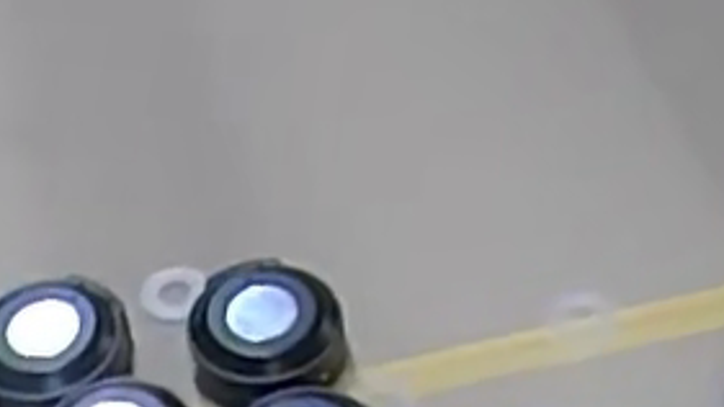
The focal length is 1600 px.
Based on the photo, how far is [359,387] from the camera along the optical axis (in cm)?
30.0

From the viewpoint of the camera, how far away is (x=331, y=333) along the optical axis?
0.301 metres

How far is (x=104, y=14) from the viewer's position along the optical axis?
0.647 m

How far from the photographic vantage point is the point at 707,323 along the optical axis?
30.9 cm

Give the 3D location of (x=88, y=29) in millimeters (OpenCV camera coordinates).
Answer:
(-114, -72, 661)

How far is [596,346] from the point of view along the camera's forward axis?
306mm

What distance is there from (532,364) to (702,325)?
3.3cm

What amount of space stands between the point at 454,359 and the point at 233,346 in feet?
0.141

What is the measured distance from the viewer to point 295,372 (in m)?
0.296

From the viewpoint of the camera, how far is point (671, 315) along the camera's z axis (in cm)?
30.9

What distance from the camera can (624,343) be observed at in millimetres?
307

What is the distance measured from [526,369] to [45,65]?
43.5cm

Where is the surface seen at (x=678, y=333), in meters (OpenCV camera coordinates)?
(0.060, 0.025, 0.306)

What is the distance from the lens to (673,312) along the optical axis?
30.9cm

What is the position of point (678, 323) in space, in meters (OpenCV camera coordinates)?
(0.060, 0.023, 0.308)
